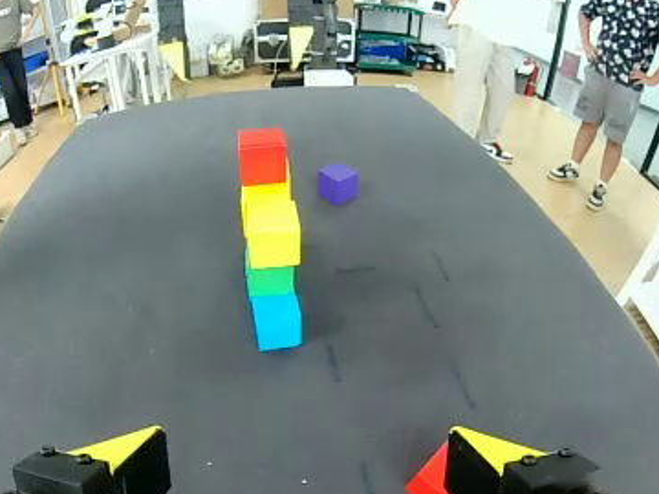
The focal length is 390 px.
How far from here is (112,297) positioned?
29.4 cm

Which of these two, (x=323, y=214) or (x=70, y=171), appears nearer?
(x=323, y=214)

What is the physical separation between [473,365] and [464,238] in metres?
0.147

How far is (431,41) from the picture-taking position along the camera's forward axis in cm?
397.3

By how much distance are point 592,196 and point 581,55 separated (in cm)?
250.6

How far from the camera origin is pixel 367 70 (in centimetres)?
364.8

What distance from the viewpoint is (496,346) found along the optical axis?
0.264 m

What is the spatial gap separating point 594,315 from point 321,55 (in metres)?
2.690

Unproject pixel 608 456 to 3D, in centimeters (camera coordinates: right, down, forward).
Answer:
(19.7, 13.6, 18.7)

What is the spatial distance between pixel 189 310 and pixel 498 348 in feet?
0.782

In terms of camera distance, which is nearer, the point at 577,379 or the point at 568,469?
the point at 568,469

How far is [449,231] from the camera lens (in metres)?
0.370

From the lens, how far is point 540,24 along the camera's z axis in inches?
130.09

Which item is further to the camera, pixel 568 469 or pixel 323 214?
pixel 323 214

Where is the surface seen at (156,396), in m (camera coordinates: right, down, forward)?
(-0.116, 0.097, 0.226)

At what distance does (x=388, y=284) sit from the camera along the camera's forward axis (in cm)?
31.2

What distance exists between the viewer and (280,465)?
0.195 metres

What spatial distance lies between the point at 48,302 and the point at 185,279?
0.141 m

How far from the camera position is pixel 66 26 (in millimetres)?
1671

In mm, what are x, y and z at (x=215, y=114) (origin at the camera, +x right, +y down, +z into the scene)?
(-195, -236, 627)

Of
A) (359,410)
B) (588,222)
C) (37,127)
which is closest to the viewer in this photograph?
(359,410)

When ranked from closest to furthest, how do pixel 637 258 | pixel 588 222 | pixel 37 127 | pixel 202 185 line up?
pixel 202 185 < pixel 637 258 < pixel 588 222 < pixel 37 127

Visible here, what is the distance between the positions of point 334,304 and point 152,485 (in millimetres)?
220
